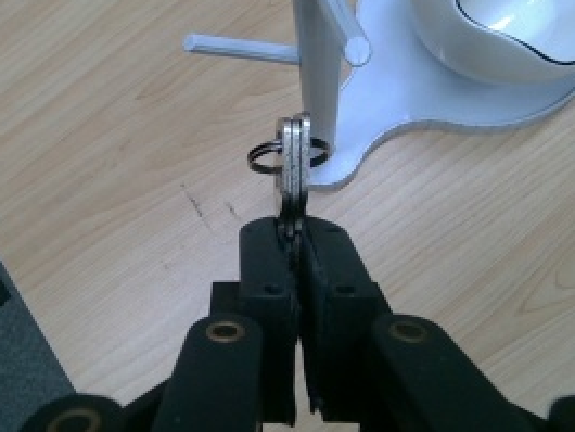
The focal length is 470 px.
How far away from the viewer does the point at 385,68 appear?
33.7 centimetres

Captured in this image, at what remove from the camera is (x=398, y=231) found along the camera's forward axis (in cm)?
32.6

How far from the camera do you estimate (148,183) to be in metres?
0.342

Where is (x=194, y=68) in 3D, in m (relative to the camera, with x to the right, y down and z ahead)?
(-0.072, -0.113, 0.358)

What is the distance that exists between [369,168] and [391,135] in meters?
0.027

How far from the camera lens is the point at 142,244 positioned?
33.3 centimetres

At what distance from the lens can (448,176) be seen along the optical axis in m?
0.332

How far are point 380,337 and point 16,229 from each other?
349 mm

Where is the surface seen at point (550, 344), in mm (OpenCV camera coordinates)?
(163, 80, 308)

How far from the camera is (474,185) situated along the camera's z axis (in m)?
0.330

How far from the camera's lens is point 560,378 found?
30.4cm

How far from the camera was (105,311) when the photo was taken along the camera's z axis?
1.066 feet

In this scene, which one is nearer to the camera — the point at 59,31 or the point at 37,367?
the point at 59,31

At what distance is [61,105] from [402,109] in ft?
0.846

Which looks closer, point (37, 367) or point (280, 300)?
point (280, 300)

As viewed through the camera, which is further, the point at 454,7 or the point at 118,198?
the point at 118,198

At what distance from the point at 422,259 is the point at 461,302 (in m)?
0.037

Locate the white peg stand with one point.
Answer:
[322,35]
